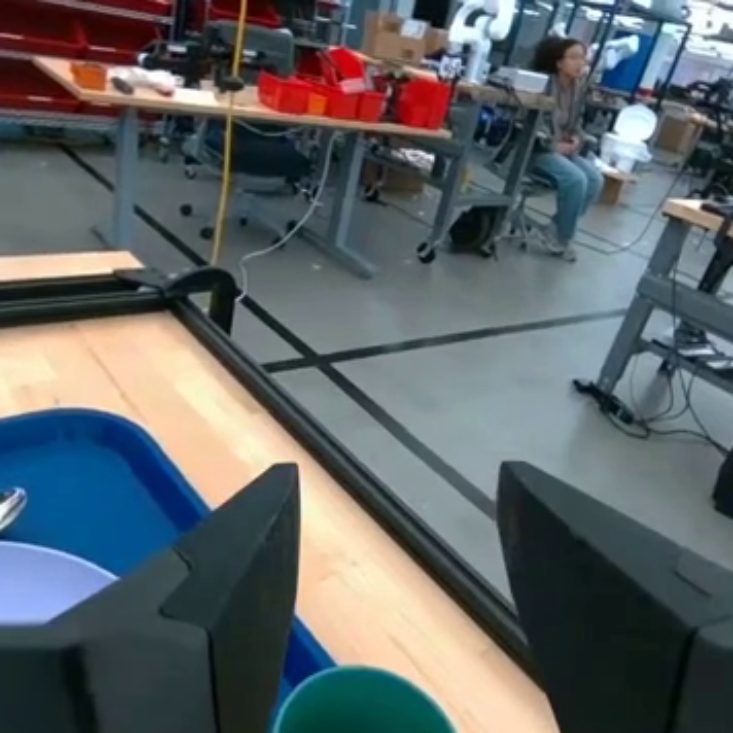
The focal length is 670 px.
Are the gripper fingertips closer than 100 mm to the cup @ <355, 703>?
No.

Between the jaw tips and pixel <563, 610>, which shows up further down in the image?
Pixel <563, 610>.

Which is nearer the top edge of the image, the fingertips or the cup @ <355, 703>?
The fingertips.

